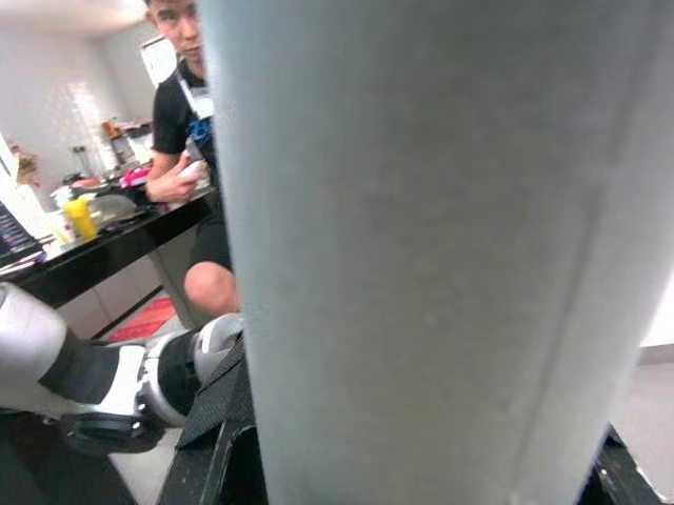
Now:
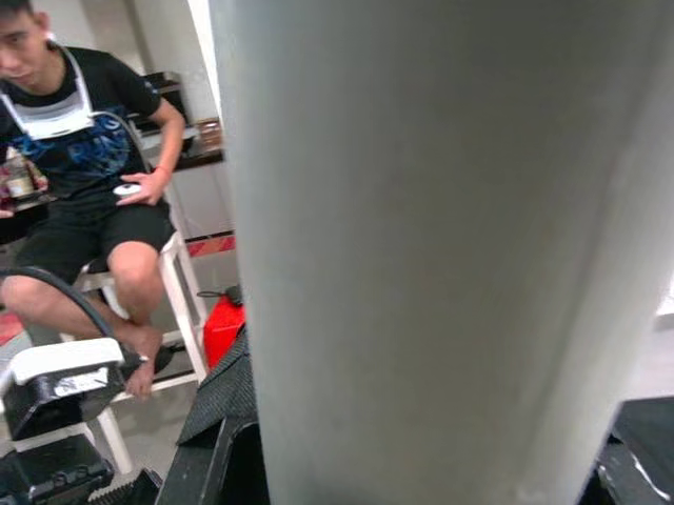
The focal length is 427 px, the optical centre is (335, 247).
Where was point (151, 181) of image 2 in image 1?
hidden
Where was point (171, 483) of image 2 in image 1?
on the gripper
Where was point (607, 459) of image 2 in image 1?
on the gripper
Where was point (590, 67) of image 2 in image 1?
out of view
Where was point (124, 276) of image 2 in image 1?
hidden
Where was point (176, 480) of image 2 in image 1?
on the gripper
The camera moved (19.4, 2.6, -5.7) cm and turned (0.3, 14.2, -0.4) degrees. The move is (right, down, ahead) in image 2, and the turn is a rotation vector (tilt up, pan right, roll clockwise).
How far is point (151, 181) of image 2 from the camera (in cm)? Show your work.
Same point in image 1: hidden, so can't triangulate
Depth by eye ~ 129.3 cm
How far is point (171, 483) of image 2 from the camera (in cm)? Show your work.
Same point in image 1: it moves with the camera, so can't triangulate
Depth by eye ~ 6.0 cm
